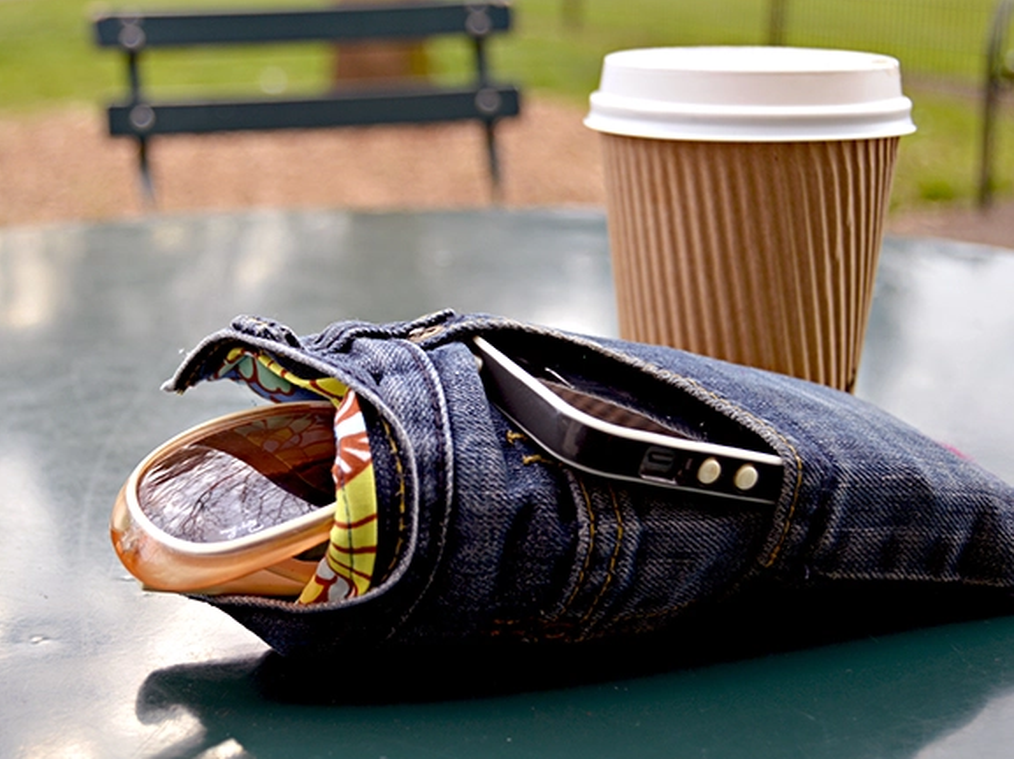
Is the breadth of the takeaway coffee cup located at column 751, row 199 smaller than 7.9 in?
yes
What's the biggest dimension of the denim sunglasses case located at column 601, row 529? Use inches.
Looks like 7.0 in.
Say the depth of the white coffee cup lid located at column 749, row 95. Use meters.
Depth: 0.484 m.
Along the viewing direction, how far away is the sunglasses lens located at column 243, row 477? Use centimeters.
41.5 cm, roughly.
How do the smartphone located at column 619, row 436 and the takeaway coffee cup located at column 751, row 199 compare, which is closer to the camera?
The smartphone is in front.
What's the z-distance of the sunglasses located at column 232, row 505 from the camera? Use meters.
It's roughly 0.405 m from the lens.
